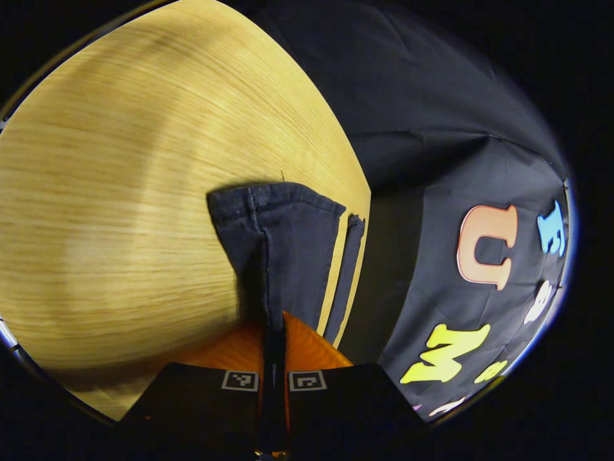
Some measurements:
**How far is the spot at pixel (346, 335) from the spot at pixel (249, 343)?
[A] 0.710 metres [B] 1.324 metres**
[A]

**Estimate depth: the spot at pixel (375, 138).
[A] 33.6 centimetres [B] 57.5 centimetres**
[B]

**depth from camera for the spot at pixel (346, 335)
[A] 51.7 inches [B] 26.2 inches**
[B]

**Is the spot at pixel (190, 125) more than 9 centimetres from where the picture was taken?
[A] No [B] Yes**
[A]

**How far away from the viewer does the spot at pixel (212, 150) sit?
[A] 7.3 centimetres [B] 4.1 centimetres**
[A]

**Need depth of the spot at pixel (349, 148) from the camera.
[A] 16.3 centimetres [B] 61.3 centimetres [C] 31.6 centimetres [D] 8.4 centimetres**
[C]

